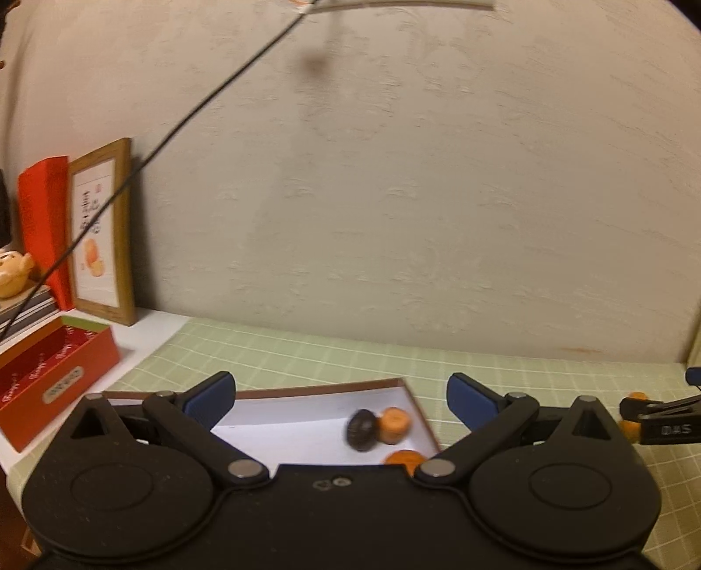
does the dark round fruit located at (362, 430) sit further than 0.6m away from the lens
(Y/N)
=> N
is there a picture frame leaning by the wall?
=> yes, on the left
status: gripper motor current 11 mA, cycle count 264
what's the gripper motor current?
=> the gripper motor current is 11 mA.
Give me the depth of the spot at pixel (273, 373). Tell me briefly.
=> About 0.395m.
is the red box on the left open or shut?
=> it's open at the top, with red stuff showing inside.
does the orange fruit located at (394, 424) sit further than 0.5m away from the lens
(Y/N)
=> N
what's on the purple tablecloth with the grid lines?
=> the cloth is green, not purple; there's a box with round fruit on it
